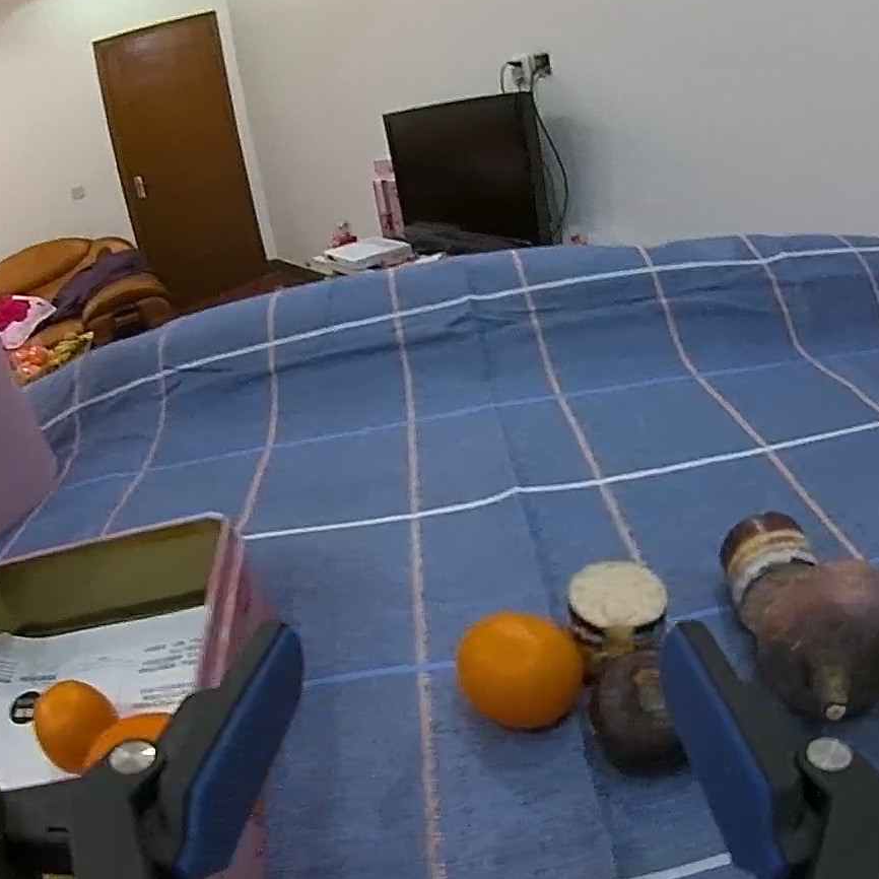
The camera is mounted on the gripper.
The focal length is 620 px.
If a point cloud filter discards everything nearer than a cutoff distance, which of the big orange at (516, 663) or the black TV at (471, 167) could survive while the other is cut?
the black TV

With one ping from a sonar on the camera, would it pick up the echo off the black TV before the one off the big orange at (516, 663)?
no

